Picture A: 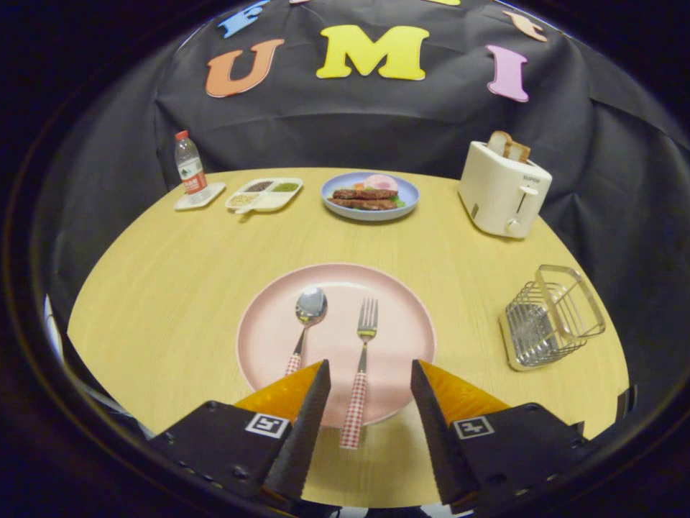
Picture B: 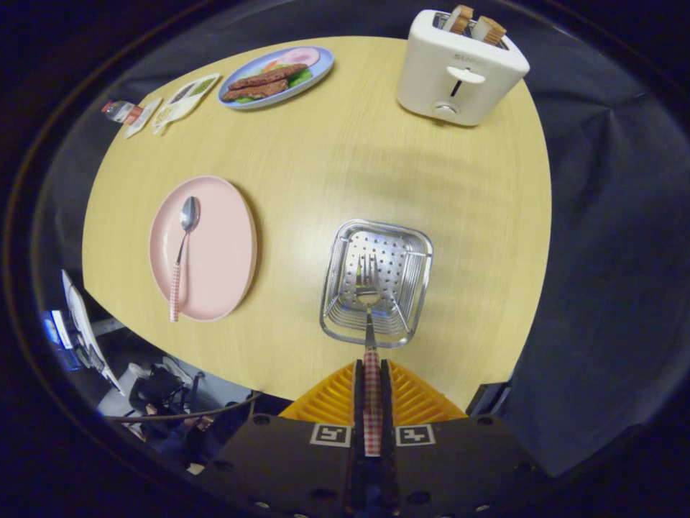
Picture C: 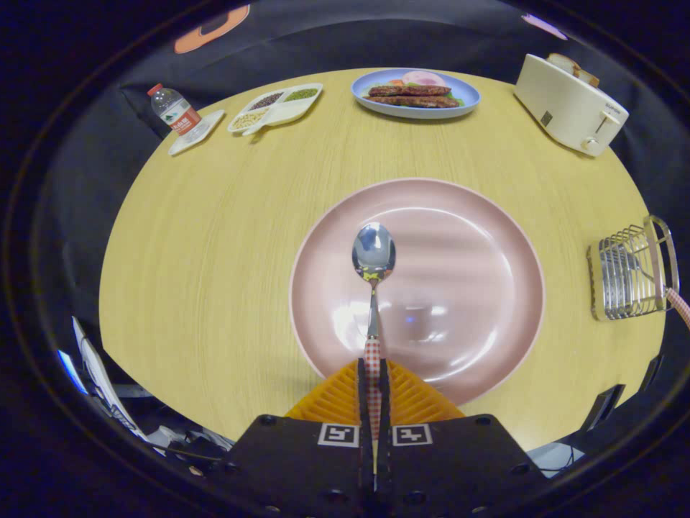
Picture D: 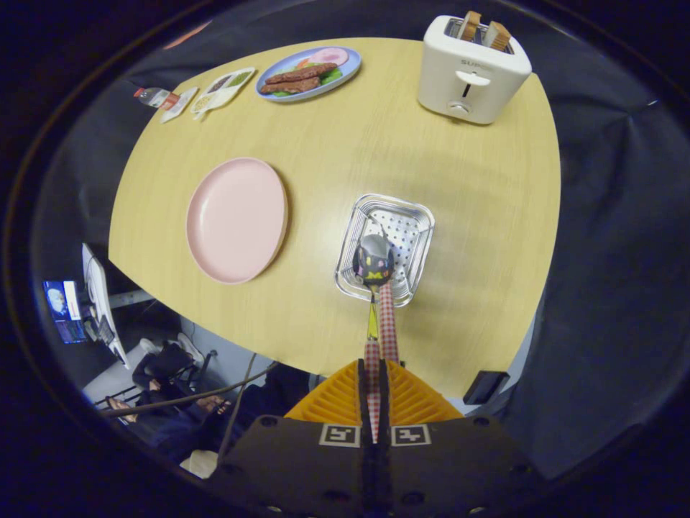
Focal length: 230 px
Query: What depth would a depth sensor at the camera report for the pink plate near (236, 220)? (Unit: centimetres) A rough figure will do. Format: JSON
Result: {"value_cm": 34}
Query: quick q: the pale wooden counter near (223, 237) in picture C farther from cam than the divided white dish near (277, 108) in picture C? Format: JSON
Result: {"value": false}
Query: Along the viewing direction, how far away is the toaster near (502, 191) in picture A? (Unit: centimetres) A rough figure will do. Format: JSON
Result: {"value_cm": 31}
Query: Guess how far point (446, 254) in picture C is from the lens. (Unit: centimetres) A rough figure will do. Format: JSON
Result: {"value_cm": 18}
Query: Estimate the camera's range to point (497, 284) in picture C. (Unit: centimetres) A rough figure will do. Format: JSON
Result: {"value_cm": 16}
